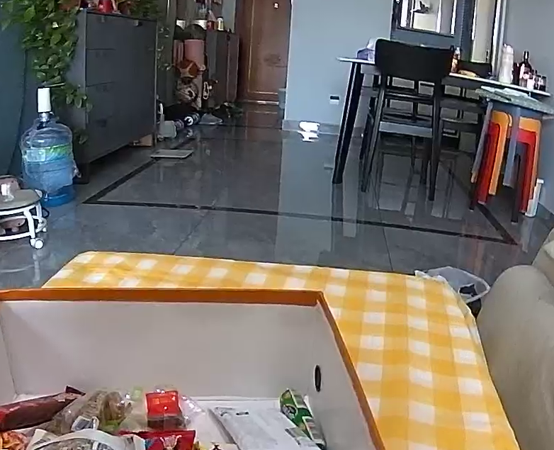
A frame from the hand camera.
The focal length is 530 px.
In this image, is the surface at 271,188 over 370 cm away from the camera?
No.
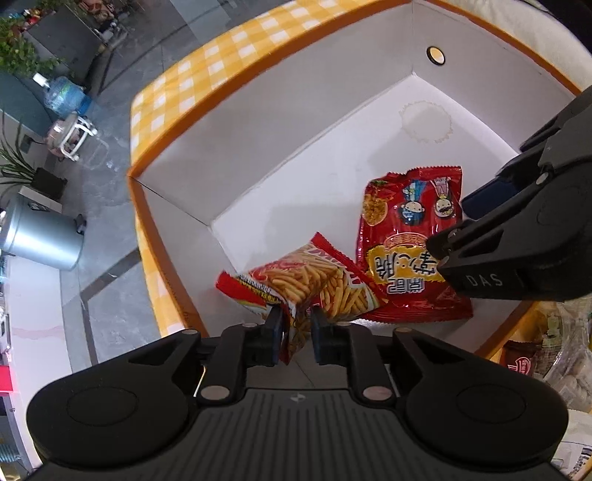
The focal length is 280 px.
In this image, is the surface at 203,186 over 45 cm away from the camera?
No.
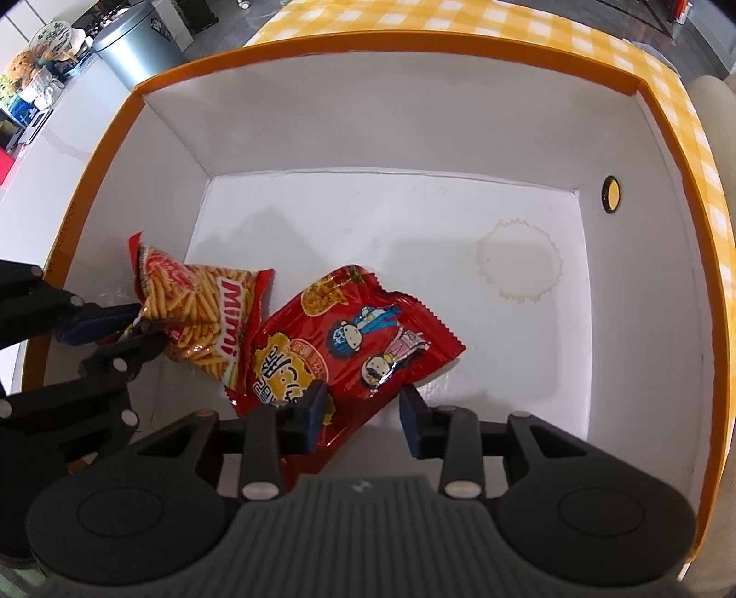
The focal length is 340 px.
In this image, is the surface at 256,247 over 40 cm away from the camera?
No.
